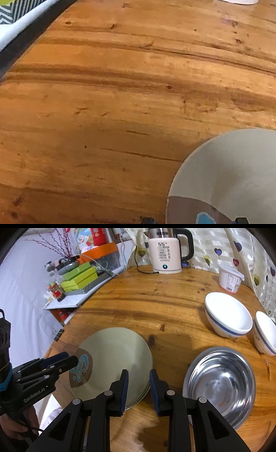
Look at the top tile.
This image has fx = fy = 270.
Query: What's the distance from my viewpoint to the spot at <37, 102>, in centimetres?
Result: 25.3 centimetres.
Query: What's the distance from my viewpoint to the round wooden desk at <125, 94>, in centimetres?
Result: 25.9 centimetres.
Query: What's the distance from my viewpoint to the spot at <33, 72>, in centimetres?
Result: 28.9 centimetres.
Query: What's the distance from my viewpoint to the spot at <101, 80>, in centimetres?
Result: 27.4 centimetres.
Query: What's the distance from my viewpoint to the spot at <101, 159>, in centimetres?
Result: 20.5 centimetres.
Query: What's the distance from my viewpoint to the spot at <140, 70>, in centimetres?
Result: 28.8 centimetres.
